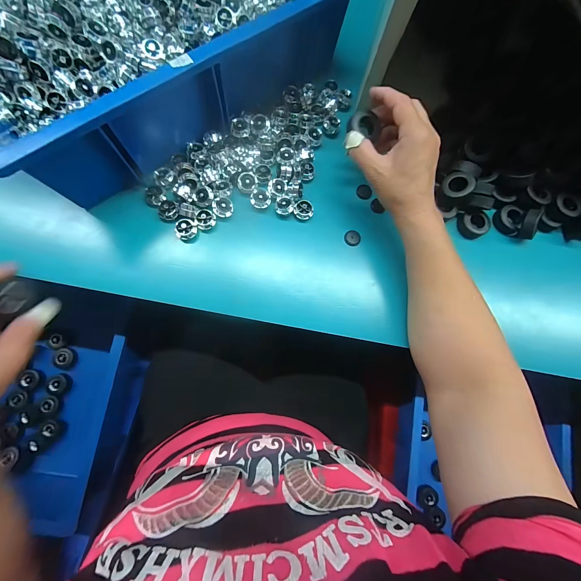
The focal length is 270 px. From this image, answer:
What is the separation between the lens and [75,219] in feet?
1.087

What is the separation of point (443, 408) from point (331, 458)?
0.127m

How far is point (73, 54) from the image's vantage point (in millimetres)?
317

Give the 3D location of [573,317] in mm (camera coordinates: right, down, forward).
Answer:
(374, 35, 353)

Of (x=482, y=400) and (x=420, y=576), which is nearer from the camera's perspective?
(x=420, y=576)

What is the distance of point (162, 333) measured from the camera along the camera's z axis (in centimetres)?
49.6

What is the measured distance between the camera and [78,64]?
1.058 feet

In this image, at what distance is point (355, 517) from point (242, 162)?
376 millimetres

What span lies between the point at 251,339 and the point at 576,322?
0.503m

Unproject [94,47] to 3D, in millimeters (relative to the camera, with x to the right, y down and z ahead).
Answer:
(-232, -288, 316)

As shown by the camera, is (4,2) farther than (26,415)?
No

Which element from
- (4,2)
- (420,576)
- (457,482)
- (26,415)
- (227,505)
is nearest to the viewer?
(420,576)

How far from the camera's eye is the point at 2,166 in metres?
0.221

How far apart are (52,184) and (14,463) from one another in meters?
0.521

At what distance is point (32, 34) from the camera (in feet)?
0.966

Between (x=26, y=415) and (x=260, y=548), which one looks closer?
(x=260, y=548)

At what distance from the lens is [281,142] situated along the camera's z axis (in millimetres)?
358

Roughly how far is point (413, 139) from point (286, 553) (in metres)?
0.366

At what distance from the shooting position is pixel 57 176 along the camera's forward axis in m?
0.268

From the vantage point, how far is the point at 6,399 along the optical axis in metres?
0.489

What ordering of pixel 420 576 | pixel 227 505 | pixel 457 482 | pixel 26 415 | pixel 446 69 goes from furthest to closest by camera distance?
pixel 26 415, pixel 446 69, pixel 457 482, pixel 227 505, pixel 420 576

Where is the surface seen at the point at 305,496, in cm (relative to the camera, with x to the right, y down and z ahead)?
(1.3, 17.5, 22.7)

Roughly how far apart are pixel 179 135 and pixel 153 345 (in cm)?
35.1
